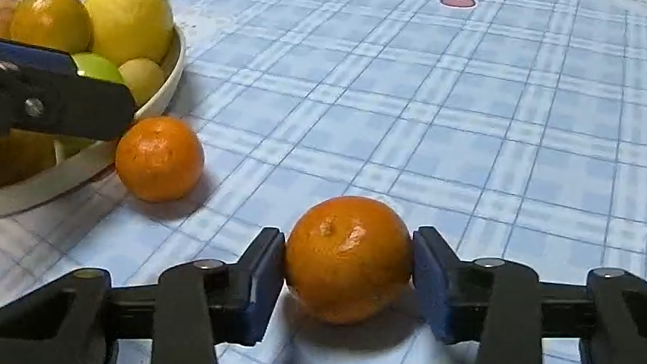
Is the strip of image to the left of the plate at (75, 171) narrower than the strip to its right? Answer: yes
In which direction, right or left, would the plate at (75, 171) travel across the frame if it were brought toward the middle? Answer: right
